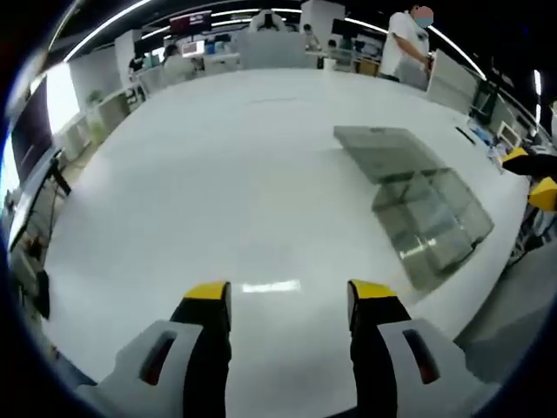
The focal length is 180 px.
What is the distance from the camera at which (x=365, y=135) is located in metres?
0.264

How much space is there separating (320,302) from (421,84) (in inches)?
69.16

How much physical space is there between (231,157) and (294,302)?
22.0 centimetres

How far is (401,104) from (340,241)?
2.194 ft

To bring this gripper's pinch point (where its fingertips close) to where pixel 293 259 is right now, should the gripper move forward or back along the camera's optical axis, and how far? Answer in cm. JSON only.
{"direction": "forward", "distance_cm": 4.4}

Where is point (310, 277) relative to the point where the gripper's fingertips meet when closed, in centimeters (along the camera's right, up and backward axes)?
(2.4, -1.5, -3.2)

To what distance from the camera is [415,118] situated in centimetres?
44.4

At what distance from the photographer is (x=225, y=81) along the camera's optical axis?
2.129ft

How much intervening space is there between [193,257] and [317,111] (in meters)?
0.383

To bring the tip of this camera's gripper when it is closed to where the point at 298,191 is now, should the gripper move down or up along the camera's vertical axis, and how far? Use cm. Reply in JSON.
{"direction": "up", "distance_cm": 6.6}

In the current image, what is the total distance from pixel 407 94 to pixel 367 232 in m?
1.029

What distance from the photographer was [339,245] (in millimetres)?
177

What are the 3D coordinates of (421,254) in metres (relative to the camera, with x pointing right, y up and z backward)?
(0.154, -0.058, -0.163)

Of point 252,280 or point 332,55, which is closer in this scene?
point 252,280

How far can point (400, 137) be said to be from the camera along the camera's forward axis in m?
0.274

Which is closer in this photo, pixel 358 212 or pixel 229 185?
pixel 358 212

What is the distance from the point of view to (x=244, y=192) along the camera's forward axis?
0.222 meters

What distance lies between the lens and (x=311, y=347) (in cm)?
11.5

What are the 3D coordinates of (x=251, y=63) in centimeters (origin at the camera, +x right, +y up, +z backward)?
(-20.7, 85.0, -86.8)

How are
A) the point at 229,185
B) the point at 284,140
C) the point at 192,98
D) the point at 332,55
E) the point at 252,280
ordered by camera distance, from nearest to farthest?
the point at 252,280
the point at 229,185
the point at 284,140
the point at 192,98
the point at 332,55

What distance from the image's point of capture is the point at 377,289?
3.44 inches

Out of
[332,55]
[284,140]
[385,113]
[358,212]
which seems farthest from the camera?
[332,55]

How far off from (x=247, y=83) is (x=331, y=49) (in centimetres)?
288.0

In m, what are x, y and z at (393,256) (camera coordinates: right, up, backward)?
(0.113, -0.055, -0.165)

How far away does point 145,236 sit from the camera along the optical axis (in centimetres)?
17.6

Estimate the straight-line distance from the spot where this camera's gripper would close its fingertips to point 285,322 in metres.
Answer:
0.048

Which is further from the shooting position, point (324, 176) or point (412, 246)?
point (324, 176)
